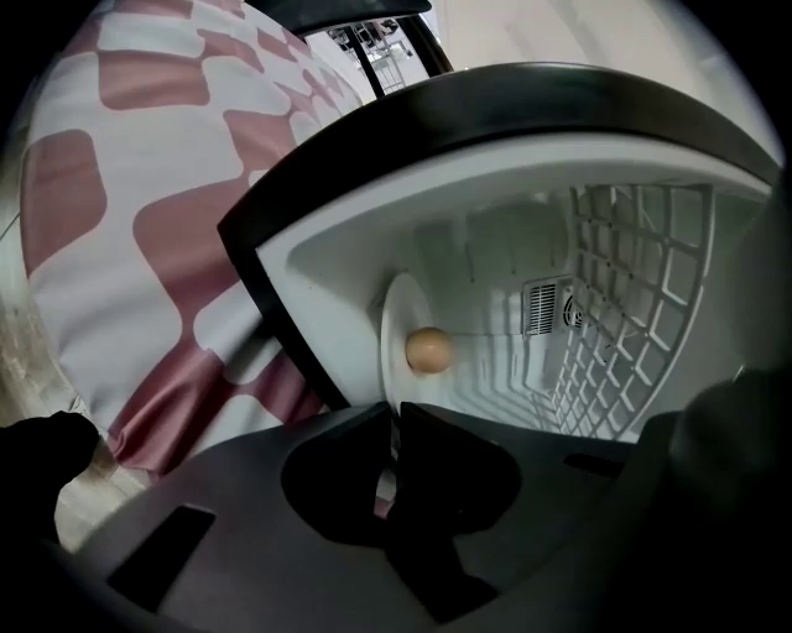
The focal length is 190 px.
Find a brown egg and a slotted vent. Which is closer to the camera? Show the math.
Brown egg: at (427, 348), depth: about 13.6 cm
Slotted vent: at (540, 315), depth: about 25.2 cm
Comparison: 13.6 < 25.2
Closer: brown egg
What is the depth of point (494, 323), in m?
0.278
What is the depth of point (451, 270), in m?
0.252
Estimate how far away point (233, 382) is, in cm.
7.8
